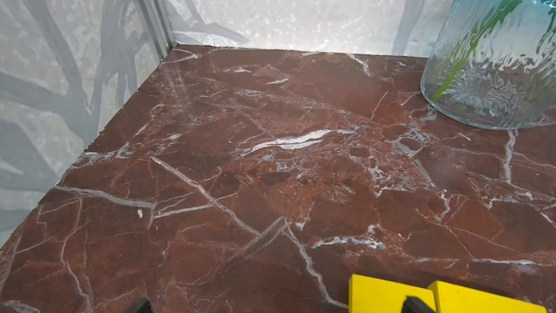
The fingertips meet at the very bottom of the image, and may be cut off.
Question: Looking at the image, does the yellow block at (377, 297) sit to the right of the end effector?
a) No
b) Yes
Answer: b

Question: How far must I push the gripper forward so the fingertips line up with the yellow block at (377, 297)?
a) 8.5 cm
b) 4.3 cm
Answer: b

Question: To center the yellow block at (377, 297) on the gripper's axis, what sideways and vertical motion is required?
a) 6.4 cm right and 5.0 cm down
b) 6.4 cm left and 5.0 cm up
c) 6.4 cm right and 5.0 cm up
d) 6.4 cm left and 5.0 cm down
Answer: a

